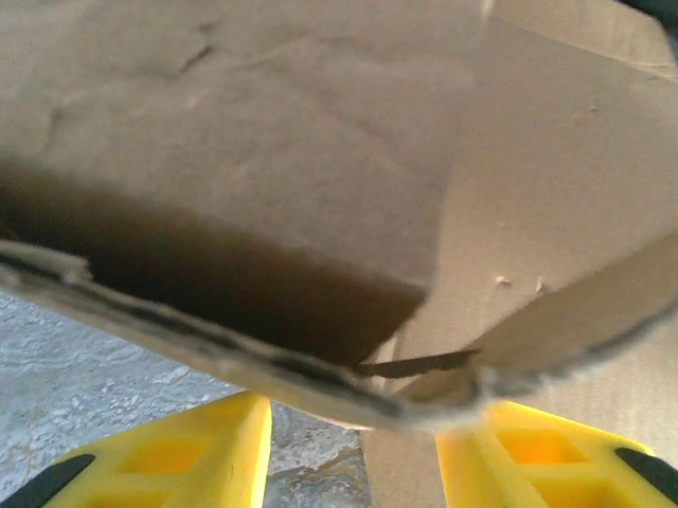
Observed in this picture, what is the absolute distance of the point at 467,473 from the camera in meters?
0.069

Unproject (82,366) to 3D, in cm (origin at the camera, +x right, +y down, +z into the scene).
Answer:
(-10.8, 4.6, 17.0)

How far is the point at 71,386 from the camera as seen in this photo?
167 millimetres

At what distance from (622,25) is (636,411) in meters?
0.261

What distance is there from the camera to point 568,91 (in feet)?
0.861

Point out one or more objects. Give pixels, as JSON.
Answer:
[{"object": "paper box", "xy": [319, 159]}]

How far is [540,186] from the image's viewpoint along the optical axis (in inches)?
9.23

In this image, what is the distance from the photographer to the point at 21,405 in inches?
6.38

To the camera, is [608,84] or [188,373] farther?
[608,84]

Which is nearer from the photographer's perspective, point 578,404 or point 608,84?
point 578,404

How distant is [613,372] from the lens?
199 millimetres

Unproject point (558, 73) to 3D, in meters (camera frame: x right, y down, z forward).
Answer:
(0.139, -0.117, 0.266)

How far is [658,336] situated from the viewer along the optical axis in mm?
209

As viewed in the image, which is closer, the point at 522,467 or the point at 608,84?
the point at 522,467

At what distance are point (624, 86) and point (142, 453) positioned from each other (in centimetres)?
33.1

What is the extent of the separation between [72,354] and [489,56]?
28.0 centimetres

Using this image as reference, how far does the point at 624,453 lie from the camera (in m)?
0.061

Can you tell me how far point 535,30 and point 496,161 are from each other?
113mm
